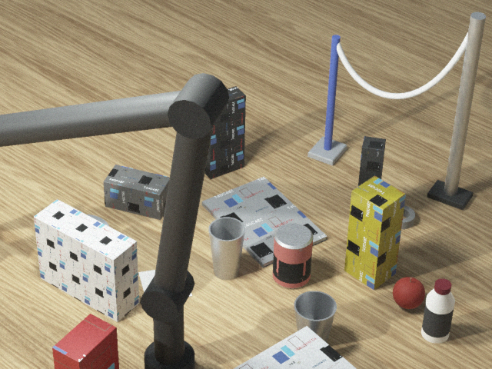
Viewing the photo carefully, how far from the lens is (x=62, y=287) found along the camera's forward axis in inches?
94.41

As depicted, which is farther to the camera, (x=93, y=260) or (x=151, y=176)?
(x=151, y=176)

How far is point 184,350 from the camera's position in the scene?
7.312 feet

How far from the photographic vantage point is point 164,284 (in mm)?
2091

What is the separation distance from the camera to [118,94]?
9.571ft

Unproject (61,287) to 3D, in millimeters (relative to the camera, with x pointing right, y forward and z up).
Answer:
(-353, 2400, -198)

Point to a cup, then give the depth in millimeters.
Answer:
(315, 312), 2318 millimeters

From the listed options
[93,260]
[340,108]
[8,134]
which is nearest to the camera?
[8,134]

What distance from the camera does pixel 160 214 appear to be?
100.85 inches

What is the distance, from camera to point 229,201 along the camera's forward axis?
2608 mm

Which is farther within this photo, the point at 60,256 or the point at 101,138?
the point at 101,138

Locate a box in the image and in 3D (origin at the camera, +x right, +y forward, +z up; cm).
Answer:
(136, 191), at (-22.3, 254.6, -1.5)

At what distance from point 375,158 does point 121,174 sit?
525 millimetres

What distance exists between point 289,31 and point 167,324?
1199mm

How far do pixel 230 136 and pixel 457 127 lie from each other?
1.550ft

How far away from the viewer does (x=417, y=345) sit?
7.583 feet

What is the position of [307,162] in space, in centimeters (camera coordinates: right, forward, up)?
(13.3, 273.2, 4.8)

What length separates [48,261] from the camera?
2.380 m

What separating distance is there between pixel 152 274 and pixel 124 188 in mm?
209
